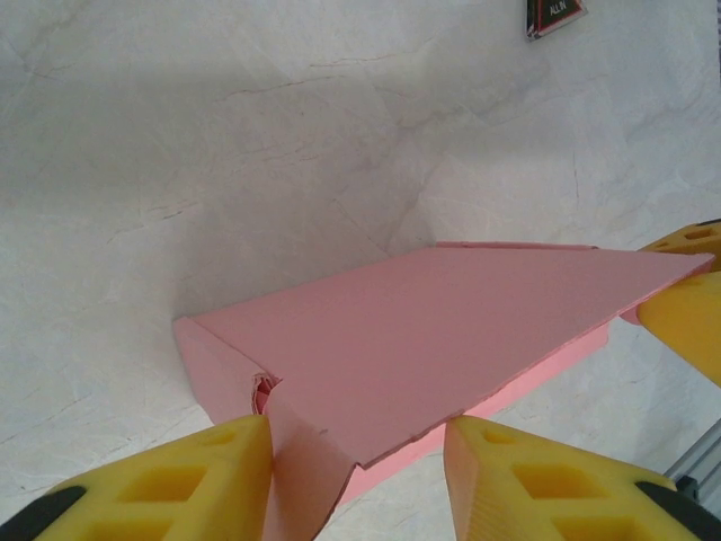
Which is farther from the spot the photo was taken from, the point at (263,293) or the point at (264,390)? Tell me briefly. Probably the point at (263,293).
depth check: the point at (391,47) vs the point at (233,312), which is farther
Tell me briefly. I'd go with the point at (391,47).
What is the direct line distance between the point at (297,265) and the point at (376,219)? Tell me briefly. The distance is about 54 mm.
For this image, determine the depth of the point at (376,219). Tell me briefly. Depth: 246 mm.
